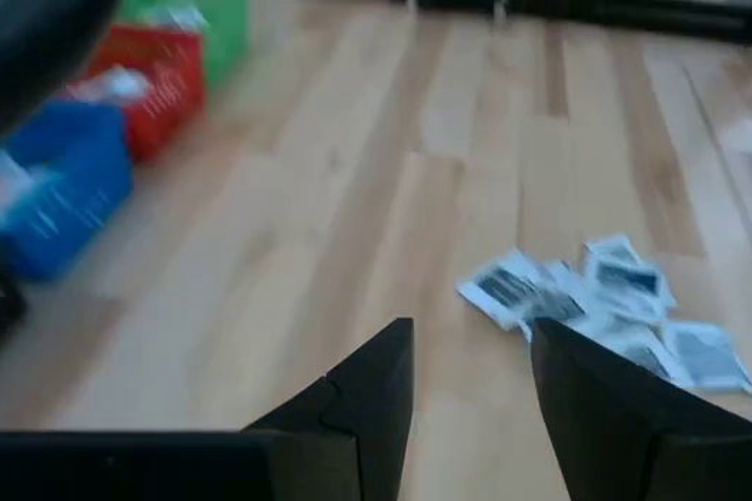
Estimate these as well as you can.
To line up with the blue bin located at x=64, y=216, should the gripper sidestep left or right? left
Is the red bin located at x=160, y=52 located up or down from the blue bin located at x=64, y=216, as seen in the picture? up
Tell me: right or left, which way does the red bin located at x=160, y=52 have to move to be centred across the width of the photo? right
